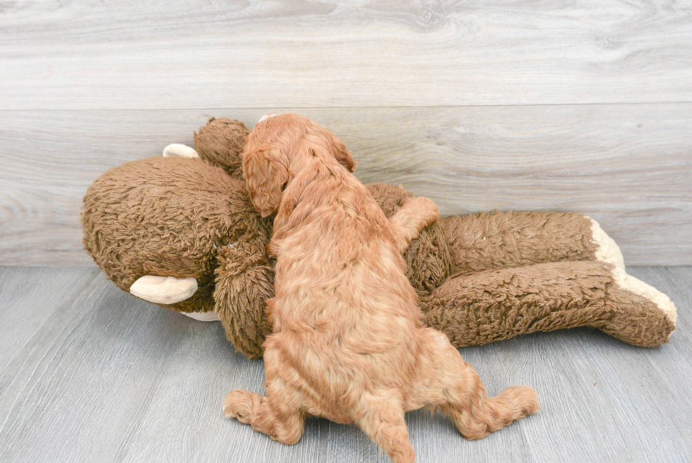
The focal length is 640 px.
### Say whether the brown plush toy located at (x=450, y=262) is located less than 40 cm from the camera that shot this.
No

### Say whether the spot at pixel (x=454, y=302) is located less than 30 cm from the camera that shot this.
No

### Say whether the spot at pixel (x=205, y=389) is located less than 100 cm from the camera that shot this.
Yes

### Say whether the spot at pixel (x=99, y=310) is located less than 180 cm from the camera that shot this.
Yes

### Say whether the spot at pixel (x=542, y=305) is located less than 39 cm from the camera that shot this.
No

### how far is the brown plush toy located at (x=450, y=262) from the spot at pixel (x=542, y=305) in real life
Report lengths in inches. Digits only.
4.2

